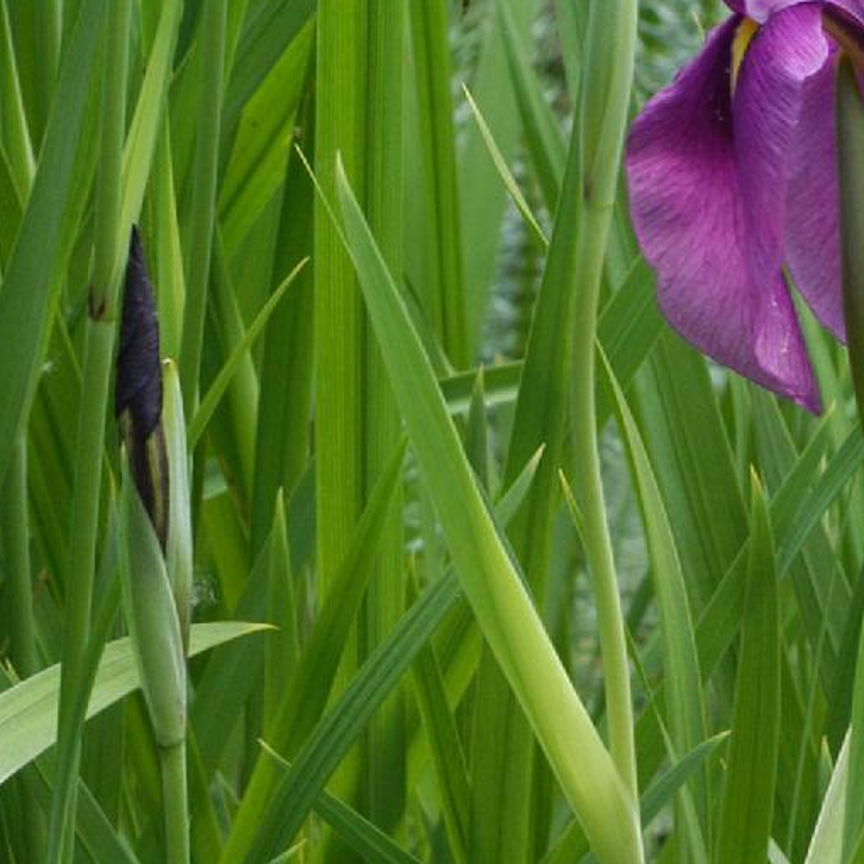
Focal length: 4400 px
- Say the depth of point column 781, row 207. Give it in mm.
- About 949 mm
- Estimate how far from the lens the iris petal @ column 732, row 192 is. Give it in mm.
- About 961 mm
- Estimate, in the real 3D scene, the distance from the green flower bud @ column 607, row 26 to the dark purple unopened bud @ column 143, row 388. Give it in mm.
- About 151 mm
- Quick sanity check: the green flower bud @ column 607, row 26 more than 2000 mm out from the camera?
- No
